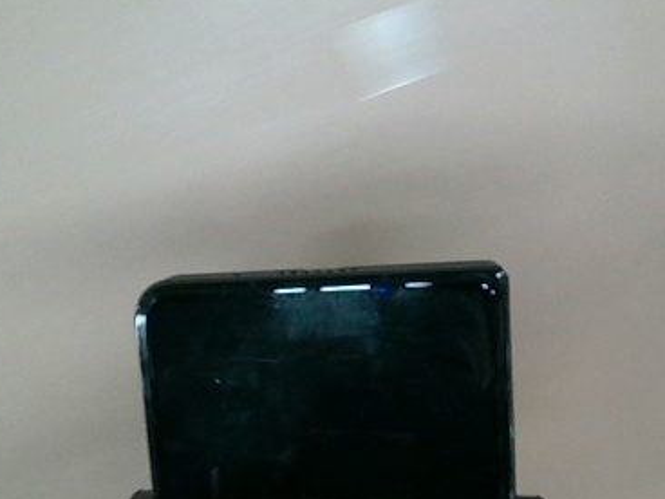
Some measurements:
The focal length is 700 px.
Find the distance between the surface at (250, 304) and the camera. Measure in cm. 13.2
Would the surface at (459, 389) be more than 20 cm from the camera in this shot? no
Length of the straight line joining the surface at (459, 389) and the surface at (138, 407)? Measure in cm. 22.4
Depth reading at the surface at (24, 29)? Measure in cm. 28.4
